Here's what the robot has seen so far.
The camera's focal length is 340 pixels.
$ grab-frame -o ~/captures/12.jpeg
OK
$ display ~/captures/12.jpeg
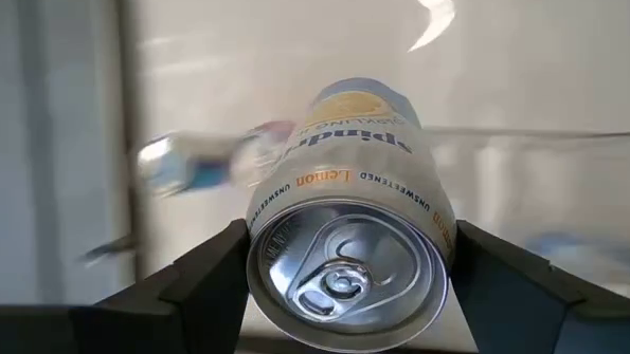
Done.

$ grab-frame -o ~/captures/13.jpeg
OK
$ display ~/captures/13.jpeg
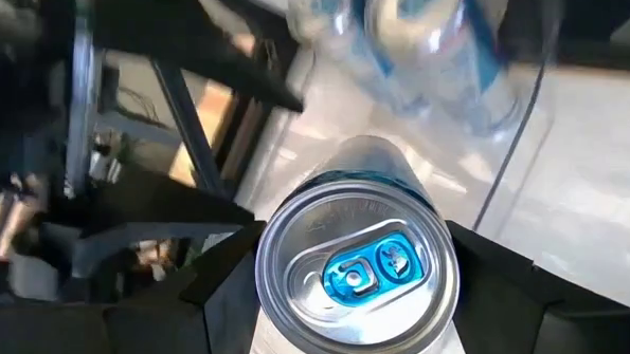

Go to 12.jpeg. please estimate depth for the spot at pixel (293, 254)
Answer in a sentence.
The camera is separated from the spot at pixel (293, 254) by 94 mm.
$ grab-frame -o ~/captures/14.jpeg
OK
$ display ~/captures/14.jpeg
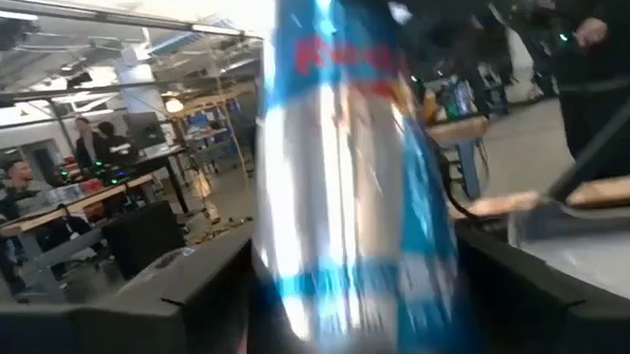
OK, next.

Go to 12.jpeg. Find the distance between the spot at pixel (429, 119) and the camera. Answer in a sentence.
Looking through the camera, the spot at pixel (429, 119) is about 355 mm away.
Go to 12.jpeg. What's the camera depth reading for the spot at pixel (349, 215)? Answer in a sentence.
The estimated depth of the spot at pixel (349, 215) from the camera is 87 mm.
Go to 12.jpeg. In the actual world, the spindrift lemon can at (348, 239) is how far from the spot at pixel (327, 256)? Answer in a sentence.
The spindrift lemon can at (348, 239) and the spot at pixel (327, 256) are 8 mm apart.
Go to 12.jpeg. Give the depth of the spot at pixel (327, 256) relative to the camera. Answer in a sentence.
Looking through the camera, the spot at pixel (327, 256) is about 92 mm away.
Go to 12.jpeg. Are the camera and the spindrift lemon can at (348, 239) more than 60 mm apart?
Yes.
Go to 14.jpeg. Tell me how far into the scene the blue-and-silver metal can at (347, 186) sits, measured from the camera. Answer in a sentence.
The photo places the blue-and-silver metal can at (347, 186) at a depth of 75 mm.
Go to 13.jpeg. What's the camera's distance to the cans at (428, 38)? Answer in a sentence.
The estimated depth of the cans at (428, 38) from the camera is 165 mm.
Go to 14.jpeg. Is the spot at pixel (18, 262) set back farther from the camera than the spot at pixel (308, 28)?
Yes.
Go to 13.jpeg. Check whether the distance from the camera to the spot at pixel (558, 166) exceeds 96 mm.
Yes.
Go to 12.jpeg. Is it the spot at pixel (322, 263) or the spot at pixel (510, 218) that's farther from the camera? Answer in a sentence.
Of the spot at pixel (322, 263) and the spot at pixel (510, 218), the more remote from the camera is the spot at pixel (510, 218).
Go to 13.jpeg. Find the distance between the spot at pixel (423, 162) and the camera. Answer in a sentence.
The distance from the camera to the spot at pixel (423, 162) is 297 mm.
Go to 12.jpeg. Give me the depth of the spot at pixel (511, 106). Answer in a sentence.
From the look of it, the spot at pixel (511, 106) is 333 mm from the camera.
